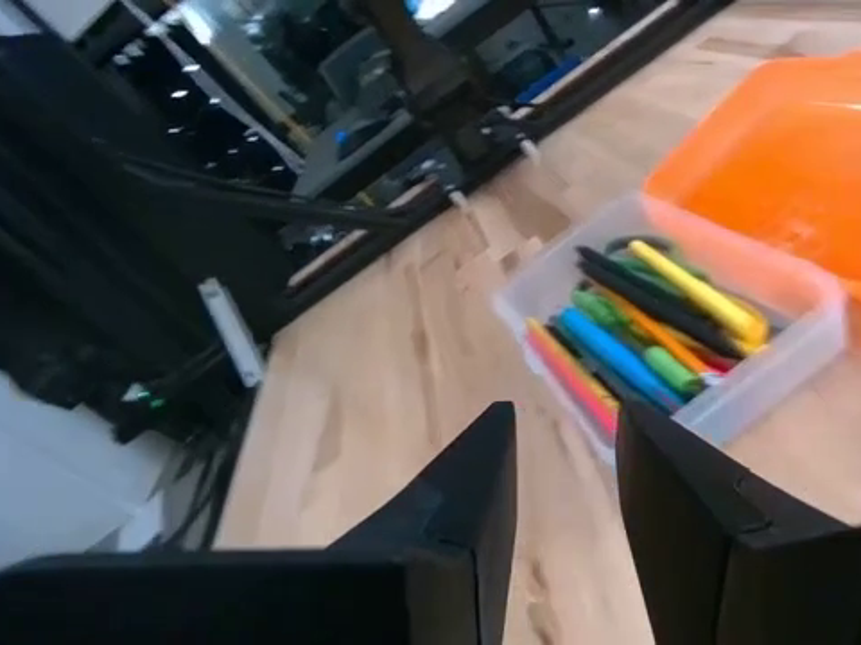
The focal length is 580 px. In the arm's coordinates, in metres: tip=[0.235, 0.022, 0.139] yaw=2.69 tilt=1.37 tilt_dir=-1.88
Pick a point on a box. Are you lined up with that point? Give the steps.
Box: at (754, 269)
Spot straight below the gripper: below the image
Offset right in the image ≈ 0.056 m
Offset up in the image ≈ 0.195 m
Image right, in the arm's axes = (cos(yaw), sin(yaw)) = (cos(2.69), sin(2.69)) = (-0.900, 0.436)
Image up, in the arm's axes = (-sin(yaw), cos(yaw)) = (-0.436, -0.900)
Move = offset right × image right + offset up × image up = 0.056 × (-0.900, 0.436) + 0.195 × (-0.436, -0.900) = (-0.135, -0.151) m
New position = tip + move = (0.235, 0.022) + (-0.135, -0.151) = (0.100, -0.129) m
Length of the move = √((-0.135)² + (-0.151)²) = 0.203 m
Lined up (within 0.02 m)? 0.203 ≥ 0.02, so no
